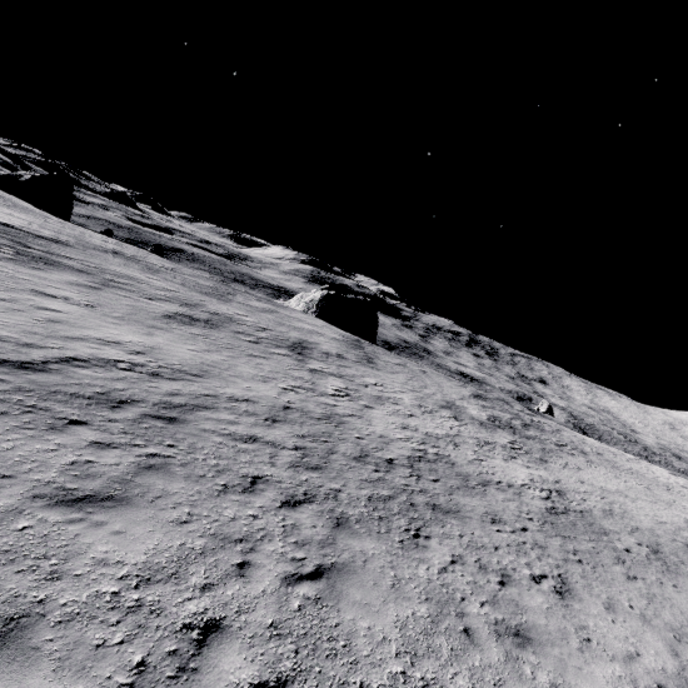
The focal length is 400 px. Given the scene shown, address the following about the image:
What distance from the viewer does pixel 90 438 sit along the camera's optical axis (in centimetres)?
860

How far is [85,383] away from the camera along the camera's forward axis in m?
11.0

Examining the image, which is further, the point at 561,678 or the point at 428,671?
the point at 561,678

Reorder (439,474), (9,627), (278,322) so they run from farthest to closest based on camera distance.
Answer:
(278,322), (439,474), (9,627)

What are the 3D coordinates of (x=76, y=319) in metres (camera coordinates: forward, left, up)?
(16.11, 10.55, 0.96)

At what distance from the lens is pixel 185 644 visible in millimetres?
5098

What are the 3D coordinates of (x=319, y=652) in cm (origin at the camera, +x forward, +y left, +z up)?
(569, 33, -426)

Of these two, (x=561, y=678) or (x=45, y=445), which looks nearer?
(x=561, y=678)

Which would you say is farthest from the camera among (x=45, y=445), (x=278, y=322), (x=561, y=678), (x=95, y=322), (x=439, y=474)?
(x=278, y=322)

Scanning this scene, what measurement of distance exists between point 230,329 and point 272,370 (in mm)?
7466

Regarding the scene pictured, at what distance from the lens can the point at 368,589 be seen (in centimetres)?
728

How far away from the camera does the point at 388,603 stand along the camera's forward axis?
7127mm

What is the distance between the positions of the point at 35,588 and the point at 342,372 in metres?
21.6

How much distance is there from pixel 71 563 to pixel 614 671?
9.58 metres

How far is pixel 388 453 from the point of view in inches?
576

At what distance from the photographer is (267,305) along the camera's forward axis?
4374 cm

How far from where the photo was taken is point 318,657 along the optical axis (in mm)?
5607

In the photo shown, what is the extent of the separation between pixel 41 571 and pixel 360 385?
19.7m

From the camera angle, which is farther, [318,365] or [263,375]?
[318,365]

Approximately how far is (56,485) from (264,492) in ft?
12.6

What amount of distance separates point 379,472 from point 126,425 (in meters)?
7.23

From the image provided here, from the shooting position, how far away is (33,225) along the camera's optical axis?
34.8 m

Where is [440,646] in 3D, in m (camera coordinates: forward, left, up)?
(6.63, -1.58, -4.90)
